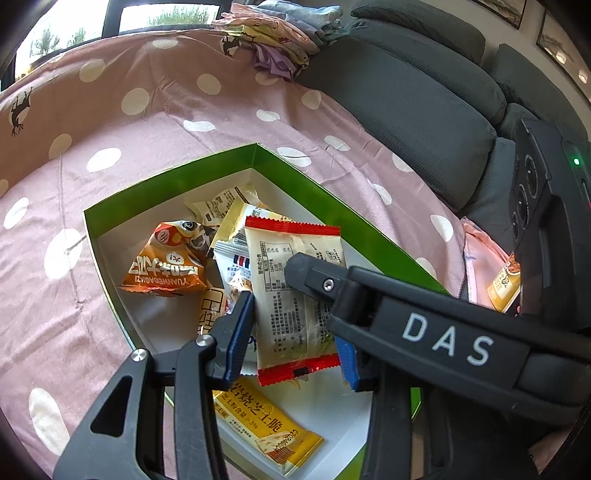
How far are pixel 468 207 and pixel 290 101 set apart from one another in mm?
601

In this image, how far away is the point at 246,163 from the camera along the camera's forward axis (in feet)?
0.819

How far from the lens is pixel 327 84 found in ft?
1.859

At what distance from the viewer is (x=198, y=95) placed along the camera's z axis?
15.84 inches

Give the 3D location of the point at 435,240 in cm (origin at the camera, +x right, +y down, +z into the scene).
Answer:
(27.6, -0.3, 38.8)

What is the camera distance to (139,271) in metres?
0.140

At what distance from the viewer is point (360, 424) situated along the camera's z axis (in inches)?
5.56

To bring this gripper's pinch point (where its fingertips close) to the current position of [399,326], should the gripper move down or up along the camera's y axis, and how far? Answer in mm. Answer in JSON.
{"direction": "up", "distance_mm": 17}

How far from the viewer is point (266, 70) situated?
52.4 centimetres

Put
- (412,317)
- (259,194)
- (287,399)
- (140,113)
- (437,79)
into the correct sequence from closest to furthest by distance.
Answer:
(412,317) → (287,399) → (259,194) → (140,113) → (437,79)

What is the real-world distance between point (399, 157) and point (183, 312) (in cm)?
56.5

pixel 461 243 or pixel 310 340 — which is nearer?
pixel 310 340

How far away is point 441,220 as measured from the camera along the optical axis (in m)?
0.441

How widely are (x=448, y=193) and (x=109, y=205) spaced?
69.6cm

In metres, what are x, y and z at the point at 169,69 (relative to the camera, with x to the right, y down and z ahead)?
(-0.290, -0.395, 0.345)

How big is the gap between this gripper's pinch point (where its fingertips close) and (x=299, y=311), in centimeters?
2.0

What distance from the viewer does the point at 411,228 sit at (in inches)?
14.56

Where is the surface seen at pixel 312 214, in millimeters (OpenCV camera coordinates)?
(17, -28, 237)

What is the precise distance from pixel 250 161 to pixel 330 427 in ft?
0.927

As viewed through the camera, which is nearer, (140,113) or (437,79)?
(140,113)

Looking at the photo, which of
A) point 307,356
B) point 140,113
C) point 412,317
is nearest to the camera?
point 412,317

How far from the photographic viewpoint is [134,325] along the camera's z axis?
143 mm

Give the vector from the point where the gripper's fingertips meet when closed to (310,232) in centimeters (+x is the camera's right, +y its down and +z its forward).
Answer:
(0.9, -4.1, 0.6)

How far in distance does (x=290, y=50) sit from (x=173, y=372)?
0.793 meters

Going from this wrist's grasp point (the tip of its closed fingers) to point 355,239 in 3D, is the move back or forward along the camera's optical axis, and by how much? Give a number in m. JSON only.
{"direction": "forward", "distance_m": 0.084}

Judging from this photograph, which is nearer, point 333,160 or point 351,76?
point 333,160

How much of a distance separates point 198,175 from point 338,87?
574mm
